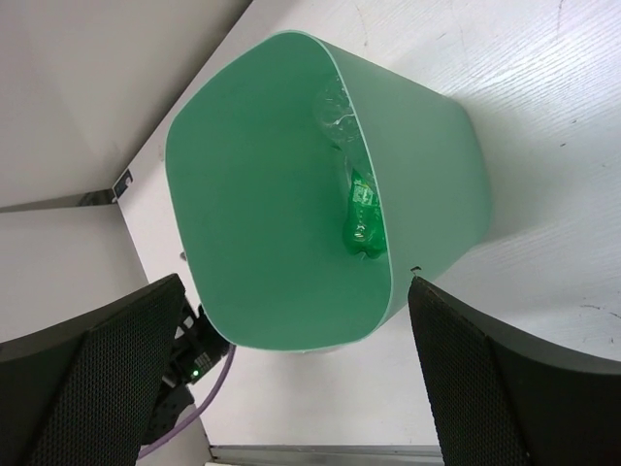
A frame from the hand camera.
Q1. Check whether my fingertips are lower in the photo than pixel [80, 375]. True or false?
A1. false

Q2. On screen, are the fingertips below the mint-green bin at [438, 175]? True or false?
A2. true

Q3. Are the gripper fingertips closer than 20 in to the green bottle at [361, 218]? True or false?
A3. true

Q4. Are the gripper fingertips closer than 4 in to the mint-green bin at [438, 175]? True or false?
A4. false

